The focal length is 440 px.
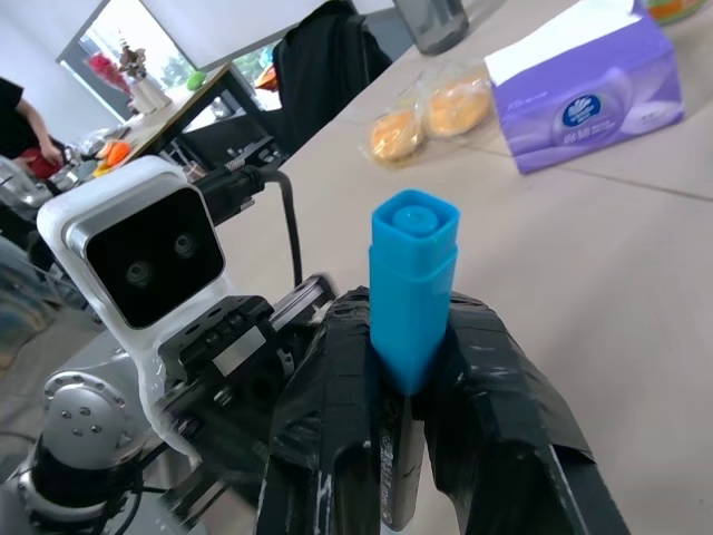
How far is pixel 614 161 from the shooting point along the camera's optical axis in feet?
1.05

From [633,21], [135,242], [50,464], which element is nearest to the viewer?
[135,242]

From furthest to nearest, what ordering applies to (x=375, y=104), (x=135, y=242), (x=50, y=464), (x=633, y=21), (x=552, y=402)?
(x=375, y=104) > (x=633, y=21) > (x=50, y=464) > (x=135, y=242) > (x=552, y=402)

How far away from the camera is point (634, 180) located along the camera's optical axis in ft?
0.98

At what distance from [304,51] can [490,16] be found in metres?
0.53

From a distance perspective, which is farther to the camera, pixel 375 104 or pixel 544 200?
pixel 375 104

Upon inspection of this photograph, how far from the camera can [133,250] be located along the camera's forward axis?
0.488 feet

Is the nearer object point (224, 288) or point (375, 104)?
point (224, 288)

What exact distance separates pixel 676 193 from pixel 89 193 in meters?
0.32

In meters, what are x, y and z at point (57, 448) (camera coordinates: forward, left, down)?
(0.242, 0.163, 0.100)

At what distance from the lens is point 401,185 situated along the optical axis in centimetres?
45.6

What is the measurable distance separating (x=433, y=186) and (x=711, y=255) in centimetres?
23.1

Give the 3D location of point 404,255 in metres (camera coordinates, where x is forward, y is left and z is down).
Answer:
(0.061, -0.007, -0.002)

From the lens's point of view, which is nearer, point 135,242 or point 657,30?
point 135,242

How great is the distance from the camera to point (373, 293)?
0.07 metres

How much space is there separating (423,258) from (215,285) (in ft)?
0.44

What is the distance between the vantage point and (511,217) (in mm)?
343

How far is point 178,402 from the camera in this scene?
0.512 ft

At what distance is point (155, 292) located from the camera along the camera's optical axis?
158 mm

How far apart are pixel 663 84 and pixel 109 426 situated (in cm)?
40.3

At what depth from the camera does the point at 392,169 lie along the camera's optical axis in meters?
0.48

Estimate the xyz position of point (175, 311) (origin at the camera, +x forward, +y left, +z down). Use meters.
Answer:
(0.170, 0.068, 0.017)

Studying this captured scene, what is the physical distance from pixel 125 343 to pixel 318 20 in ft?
3.32
